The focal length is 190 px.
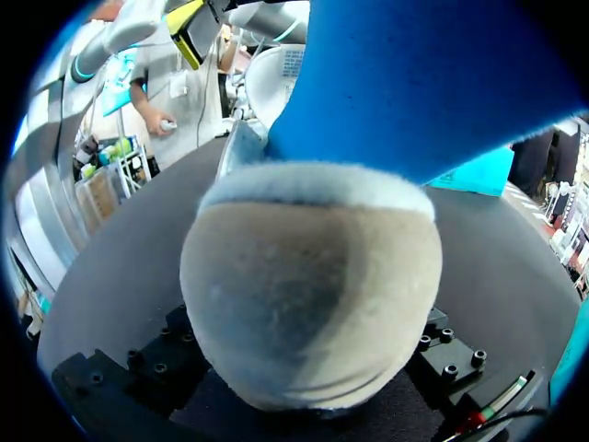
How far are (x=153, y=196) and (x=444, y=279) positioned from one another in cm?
47.0

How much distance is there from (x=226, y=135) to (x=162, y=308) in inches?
31.59

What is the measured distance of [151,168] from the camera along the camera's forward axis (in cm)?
148.3

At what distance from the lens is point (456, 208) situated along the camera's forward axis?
26.3 centimetres

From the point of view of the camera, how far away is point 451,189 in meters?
0.326

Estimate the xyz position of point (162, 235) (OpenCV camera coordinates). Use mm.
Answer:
(-185, 11, 197)

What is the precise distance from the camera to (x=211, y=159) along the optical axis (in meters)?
0.442

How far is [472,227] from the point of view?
0.718ft

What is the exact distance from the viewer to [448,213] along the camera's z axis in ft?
0.822

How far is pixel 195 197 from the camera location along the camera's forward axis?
10.86 inches

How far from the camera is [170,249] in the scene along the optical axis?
17.9cm

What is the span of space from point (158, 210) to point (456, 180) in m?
0.564

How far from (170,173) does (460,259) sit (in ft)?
1.935

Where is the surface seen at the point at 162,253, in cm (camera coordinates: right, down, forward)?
(-16.3, 3.1, 17.2)

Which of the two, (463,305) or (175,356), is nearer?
(175,356)

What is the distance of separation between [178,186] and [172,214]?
0.371 feet

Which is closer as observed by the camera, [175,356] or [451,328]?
[175,356]

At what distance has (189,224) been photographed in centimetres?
21.7

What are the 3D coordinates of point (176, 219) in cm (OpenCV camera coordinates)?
(-18.3, -1.0, 22.6)

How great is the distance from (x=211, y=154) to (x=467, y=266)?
62.7 cm
